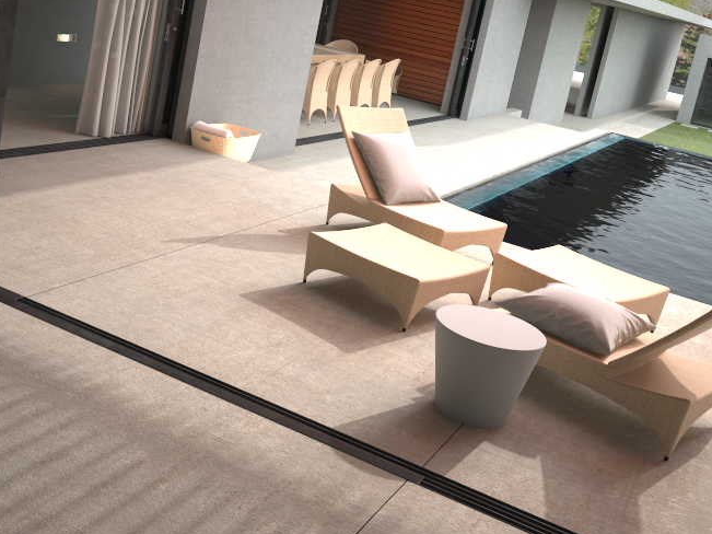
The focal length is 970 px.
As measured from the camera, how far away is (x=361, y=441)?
3793mm

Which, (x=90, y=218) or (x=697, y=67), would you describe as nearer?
(x=90, y=218)

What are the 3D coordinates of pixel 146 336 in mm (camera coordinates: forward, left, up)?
(4326, 939, -309)

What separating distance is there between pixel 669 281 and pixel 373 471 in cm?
555

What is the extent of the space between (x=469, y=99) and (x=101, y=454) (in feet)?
43.0

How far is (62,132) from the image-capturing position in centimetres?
767

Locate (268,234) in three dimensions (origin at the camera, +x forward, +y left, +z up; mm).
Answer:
(6221, 565, 208)

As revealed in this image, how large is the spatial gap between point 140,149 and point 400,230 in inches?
114

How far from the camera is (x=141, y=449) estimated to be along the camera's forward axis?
133 inches

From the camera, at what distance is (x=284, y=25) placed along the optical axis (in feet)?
30.5

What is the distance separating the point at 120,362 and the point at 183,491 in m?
0.94

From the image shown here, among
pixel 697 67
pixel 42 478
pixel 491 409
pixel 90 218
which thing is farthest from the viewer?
pixel 697 67

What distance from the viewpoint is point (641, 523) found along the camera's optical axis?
12.2 ft

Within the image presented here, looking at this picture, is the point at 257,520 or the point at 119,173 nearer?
the point at 257,520

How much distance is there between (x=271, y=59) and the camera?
9.28 meters

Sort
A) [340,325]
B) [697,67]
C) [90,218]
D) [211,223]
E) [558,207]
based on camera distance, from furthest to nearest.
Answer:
1. [697,67]
2. [558,207]
3. [211,223]
4. [90,218]
5. [340,325]

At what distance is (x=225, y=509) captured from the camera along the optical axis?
3.16 meters

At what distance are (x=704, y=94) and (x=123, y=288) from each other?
94.5 ft

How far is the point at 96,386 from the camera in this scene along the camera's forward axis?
3738mm

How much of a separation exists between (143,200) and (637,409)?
347 centimetres

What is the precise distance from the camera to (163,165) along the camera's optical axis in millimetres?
7400

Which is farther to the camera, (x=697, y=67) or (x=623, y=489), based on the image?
(x=697, y=67)

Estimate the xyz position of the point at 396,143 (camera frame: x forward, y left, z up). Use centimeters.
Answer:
(669, -28, 85)
